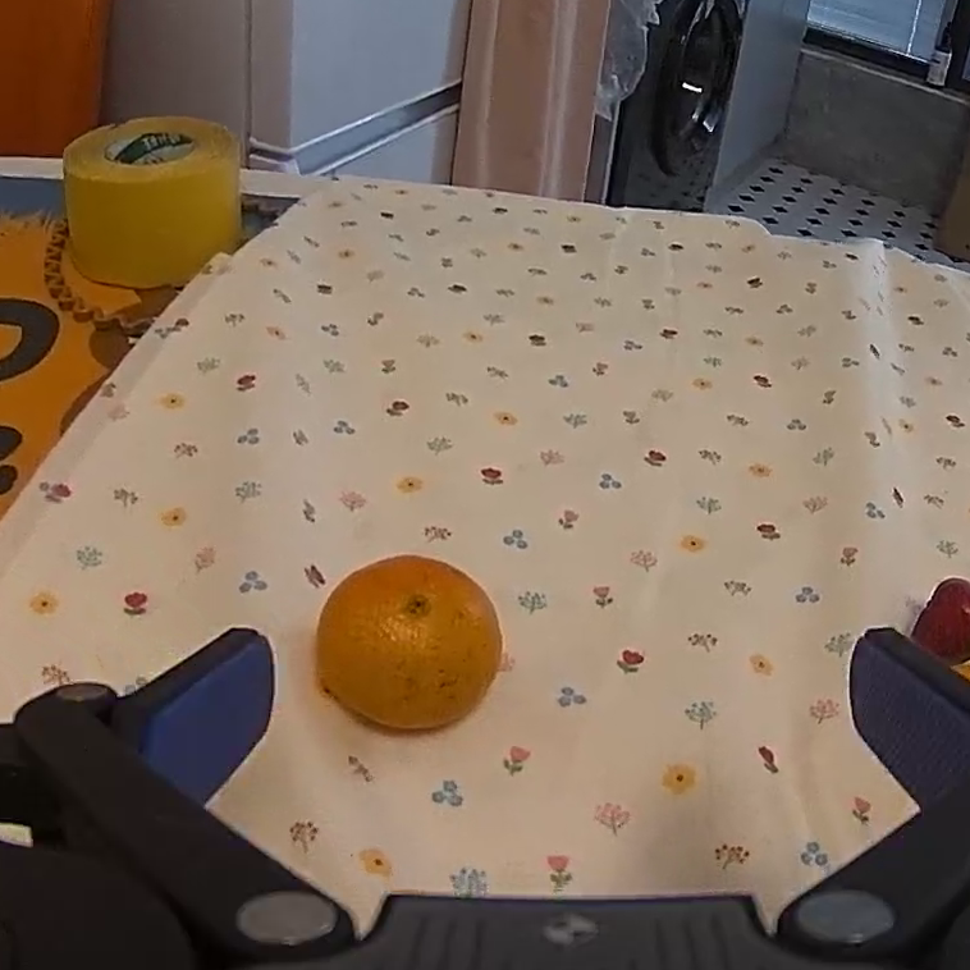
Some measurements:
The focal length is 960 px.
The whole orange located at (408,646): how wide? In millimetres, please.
42 millimetres.
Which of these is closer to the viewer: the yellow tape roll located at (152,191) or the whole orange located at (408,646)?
The whole orange.
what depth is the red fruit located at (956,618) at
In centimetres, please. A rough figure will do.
25 centimetres.
